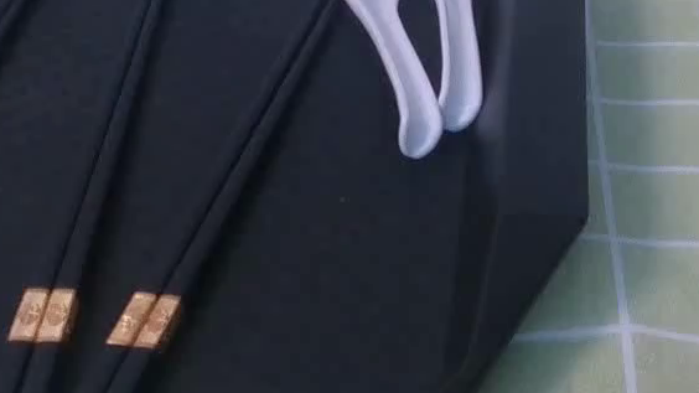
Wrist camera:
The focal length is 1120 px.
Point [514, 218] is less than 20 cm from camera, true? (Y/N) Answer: N
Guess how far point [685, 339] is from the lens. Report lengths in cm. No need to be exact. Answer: Around 31 cm.
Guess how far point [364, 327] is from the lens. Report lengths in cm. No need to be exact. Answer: Roughly 32 cm from the viewpoint.
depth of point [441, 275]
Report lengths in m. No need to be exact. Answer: The depth is 0.33 m.
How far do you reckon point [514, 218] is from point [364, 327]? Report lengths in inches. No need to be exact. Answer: Looks like 2 in.
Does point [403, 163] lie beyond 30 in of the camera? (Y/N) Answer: N
